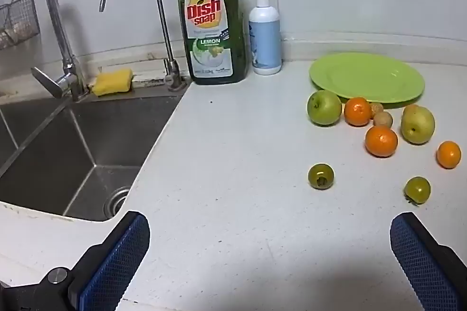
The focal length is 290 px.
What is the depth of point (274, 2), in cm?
57.8
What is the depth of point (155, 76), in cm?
62.2
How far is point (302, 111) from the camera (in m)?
0.454
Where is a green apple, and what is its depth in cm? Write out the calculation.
Position in the image: (324, 105)
Edge pixels: (324, 90), (324, 125)
Apparent size = 125 - 90 = 35 px
True size ≈ 4.9 cm
Distance = focal length * true size / apparent size = 290 * 4.9 / 35 = 40.6 cm
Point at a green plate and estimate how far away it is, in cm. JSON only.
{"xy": [382, 80], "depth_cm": 52.7}
